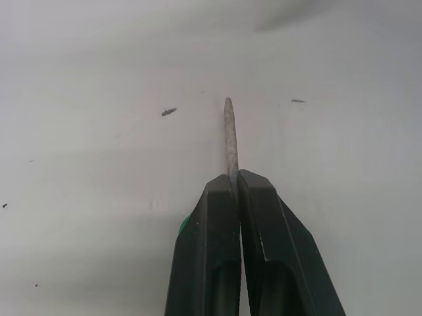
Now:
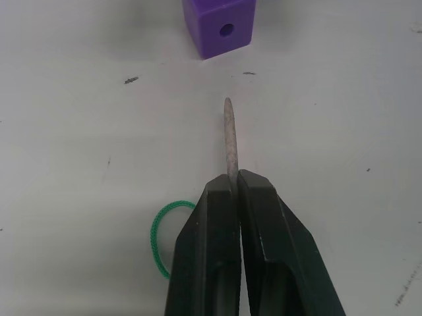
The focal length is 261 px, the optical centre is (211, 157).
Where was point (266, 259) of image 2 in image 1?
on the gripper
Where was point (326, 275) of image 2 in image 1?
on the gripper
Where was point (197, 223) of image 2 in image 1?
on the gripper
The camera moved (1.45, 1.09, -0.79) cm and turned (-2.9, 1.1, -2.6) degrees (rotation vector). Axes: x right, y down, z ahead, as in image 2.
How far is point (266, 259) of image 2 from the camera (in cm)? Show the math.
Same point in image 1: it moves with the camera, so can't triangulate
Estimated depth ≈ 5.9 cm
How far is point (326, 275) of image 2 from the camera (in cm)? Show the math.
Same point in image 1: it moves with the camera, so can't triangulate
Estimated depth ≈ 5.8 cm
